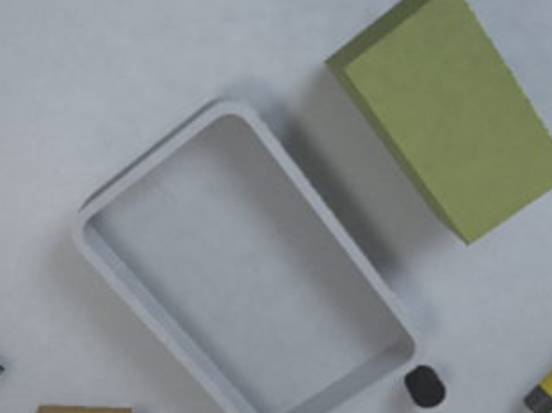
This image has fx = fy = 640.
Q: Tell me the distance from the viewpoint to the tray at (248, 276). Answer in mm.
A: The tray at (248, 276) sits about 337 mm away.
Q: If you measured straight from the surface at (460, 314) to the block at (449, 111) with a ruler, what would you get, in mm?
A: ~130 mm
Q: Can you tell how far the cap at (424, 387) is from the camera, in mm?
A: I'd estimate 354 mm.
